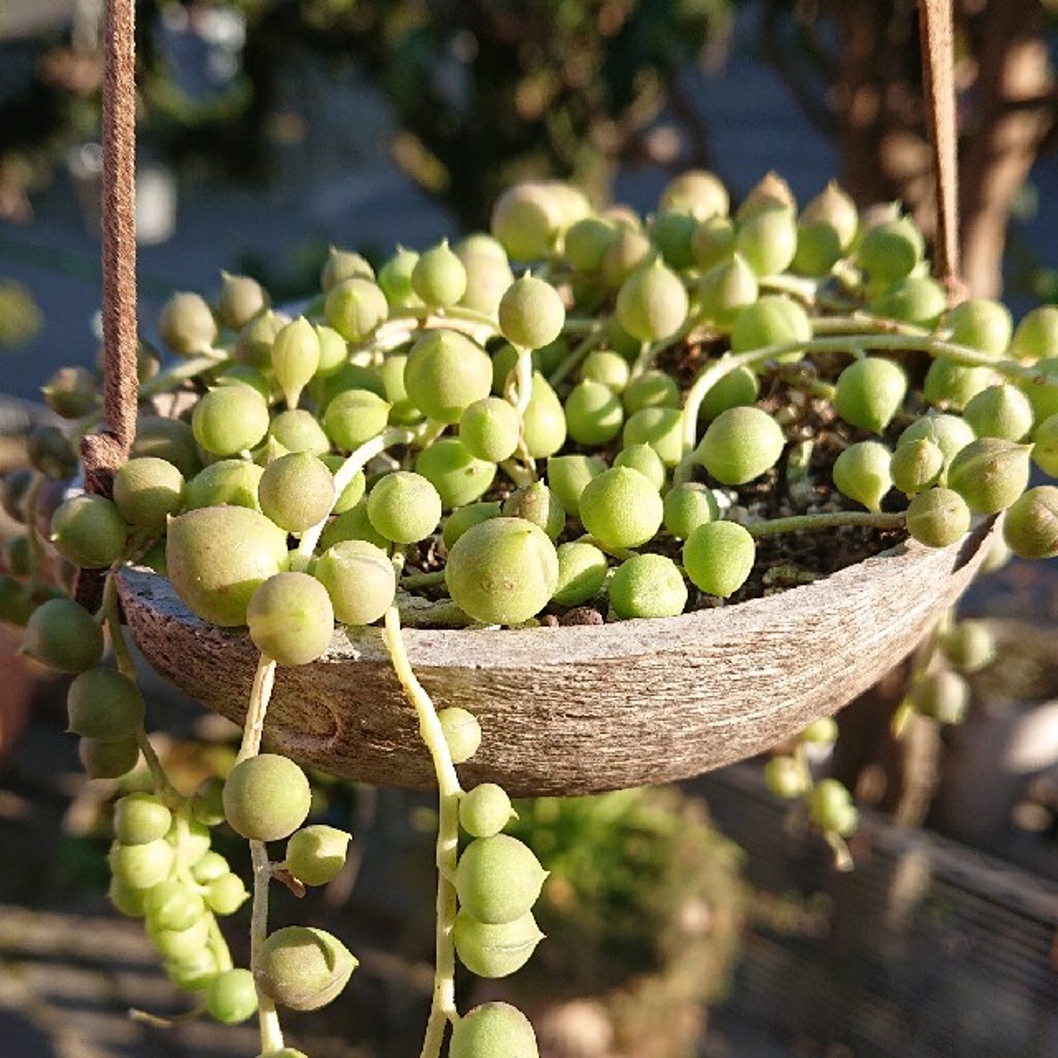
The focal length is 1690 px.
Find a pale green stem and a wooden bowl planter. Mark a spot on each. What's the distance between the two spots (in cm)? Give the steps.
Pale green stem: pixel (443, 842), depth ≈ 20.4 cm
Wooden bowl planter: pixel (577, 680), depth ≈ 20.9 cm
Difference across the image ≈ 2.5 cm
Depth difference = 20.9 - 20.4 = 0.5 cm
Distance = √(difference across the image² + depth difference²) = √(2.5² + 0.5²) = 2.5 cm
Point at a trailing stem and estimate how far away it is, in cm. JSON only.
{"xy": [262, 853], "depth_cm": 20.5}
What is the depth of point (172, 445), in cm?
25.3
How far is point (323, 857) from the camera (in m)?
0.202
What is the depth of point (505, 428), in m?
0.233
